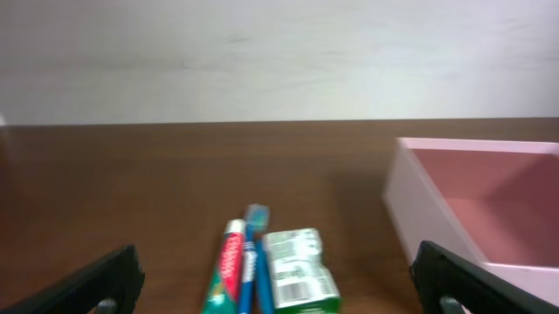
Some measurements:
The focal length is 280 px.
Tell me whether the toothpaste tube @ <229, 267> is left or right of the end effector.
Looks like left.
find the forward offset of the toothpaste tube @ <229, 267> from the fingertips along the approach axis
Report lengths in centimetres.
12.6 cm ahead.
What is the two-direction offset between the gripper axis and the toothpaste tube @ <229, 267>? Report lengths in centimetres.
It's 4.8 cm to the left and 14.2 cm down in the gripper's frame.
